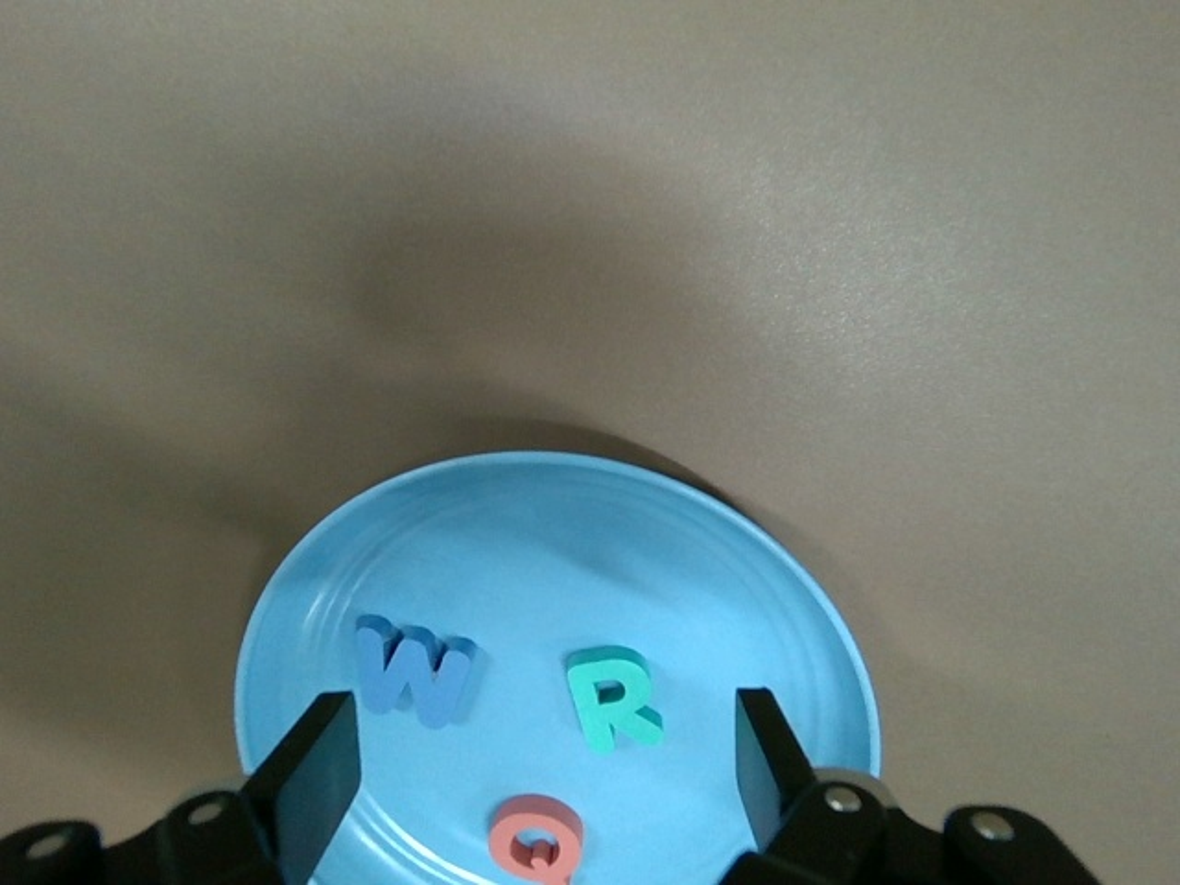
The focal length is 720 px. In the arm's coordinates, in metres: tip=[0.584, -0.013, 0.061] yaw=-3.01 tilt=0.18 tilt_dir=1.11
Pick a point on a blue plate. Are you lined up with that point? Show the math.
Blue plate: pixel (542, 557)
Spot straight below the gripper: (577, 585)
Offset right in the picture ≈ -0.011 m
Offset up in the picture ≈ 0.009 m
Picture right, in the arm's axes = (cos(yaw), sin(yaw)) = (cos(-3.01), sin(-3.01)) = (-0.991, -0.131)
Picture up, in the arm's axes = (-sin(yaw), cos(yaw)) = (0.131, -0.991)
Move = offset right × picture right + offset up × picture up = -0.011 × (-0.991, -0.131) + 0.009 × (0.131, -0.991) = (0.012, -0.007) m
Target = tip + move = (0.584, -0.013) + (0.012, -0.007) = (0.596, -0.020) m
Length of the move = √(0.012² + (-0.007)²) = 0.014 m
Lined up (within 0.02 m)? 0.014 < 0.02, so yes
